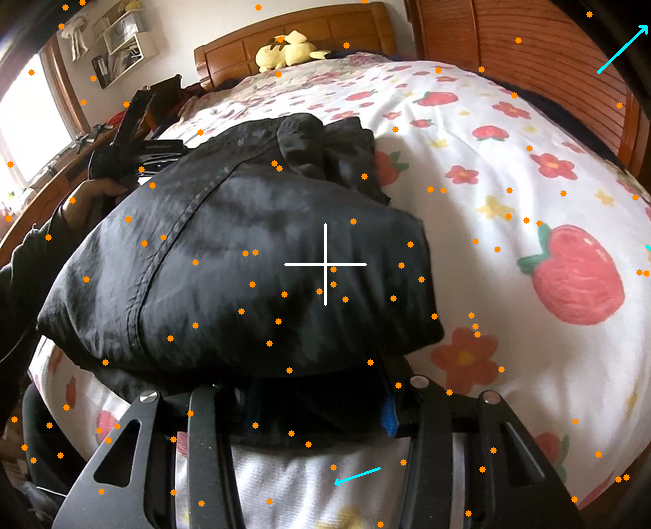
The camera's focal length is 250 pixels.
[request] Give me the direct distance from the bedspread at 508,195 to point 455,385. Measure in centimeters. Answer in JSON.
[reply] {"value_cm": 15.7}
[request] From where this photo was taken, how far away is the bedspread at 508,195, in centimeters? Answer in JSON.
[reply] {"value_cm": 15.4}
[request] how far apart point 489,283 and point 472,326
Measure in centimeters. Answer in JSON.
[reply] {"value_cm": 3.0}
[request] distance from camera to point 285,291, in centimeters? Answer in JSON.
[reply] {"value_cm": 7.2}
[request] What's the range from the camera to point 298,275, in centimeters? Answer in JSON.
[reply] {"value_cm": 7.3}
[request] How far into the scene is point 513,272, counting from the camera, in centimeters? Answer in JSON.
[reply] {"value_cm": 11.5}
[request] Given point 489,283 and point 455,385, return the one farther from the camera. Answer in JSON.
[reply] {"value": "point 489,283"}
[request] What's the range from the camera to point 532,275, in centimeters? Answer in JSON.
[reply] {"value_cm": 10.8}
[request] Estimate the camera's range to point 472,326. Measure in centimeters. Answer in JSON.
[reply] {"value_cm": 10.8}
